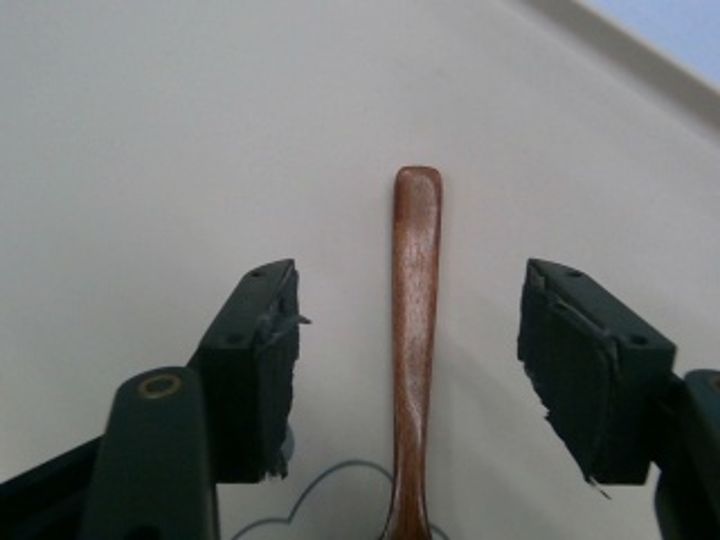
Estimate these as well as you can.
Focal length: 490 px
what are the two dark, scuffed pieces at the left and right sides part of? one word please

gripper

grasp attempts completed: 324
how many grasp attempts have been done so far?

324 grasp attempts

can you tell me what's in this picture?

a smooth brown wooden handle, maybe a spoon's, lies on a pale surface between the two dark jaws of a gripper.

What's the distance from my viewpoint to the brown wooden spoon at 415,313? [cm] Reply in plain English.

The camera depth at the brown wooden spoon at 415,313 is 15.8cm.

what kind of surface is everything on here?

a plain off-white surface

